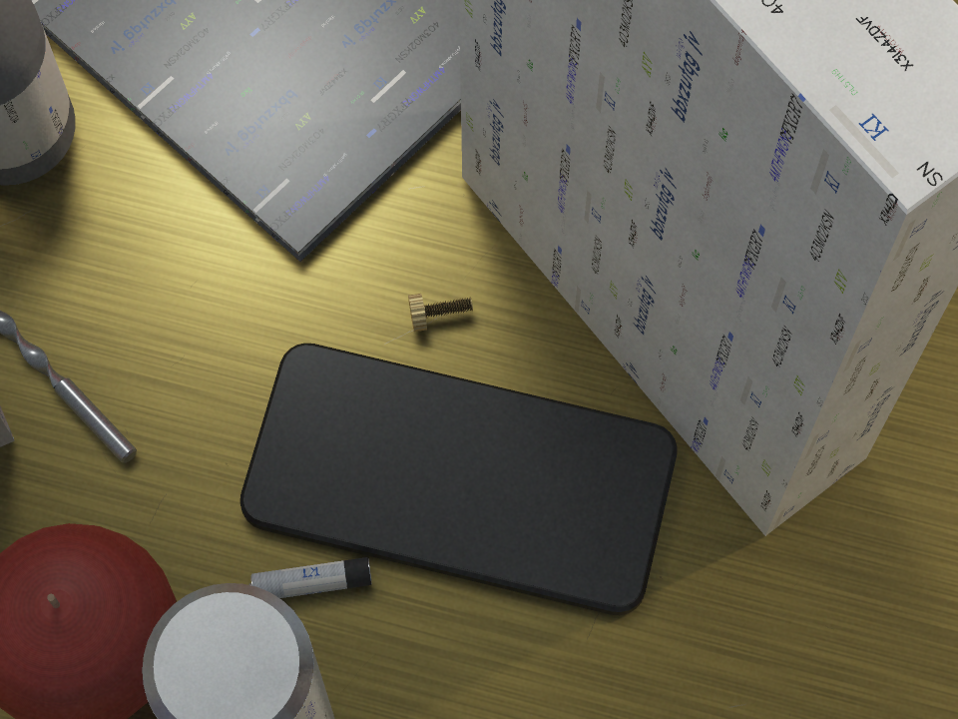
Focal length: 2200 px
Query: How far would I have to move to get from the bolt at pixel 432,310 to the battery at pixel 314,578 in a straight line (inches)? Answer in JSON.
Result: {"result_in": 4.5}
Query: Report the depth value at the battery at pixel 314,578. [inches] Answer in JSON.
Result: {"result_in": 32.0}
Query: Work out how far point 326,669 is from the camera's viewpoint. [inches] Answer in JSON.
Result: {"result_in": 32.0}
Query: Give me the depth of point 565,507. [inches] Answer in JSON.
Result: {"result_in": 32.5}
